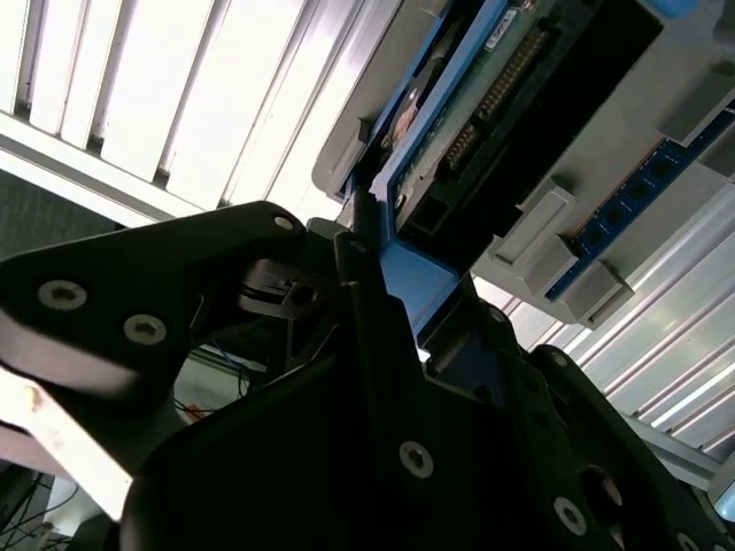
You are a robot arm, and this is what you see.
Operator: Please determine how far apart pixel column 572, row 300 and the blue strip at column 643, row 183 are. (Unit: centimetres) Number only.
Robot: 8.4
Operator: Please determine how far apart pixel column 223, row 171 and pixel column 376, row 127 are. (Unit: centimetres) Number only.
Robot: 9.8
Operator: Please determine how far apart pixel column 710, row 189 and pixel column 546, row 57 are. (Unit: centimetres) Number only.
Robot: 23.0
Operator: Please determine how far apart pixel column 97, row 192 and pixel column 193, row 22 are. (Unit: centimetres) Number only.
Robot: 12.1
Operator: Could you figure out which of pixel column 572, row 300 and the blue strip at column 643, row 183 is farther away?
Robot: pixel column 572, row 300
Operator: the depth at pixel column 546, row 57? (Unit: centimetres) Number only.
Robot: 9.4
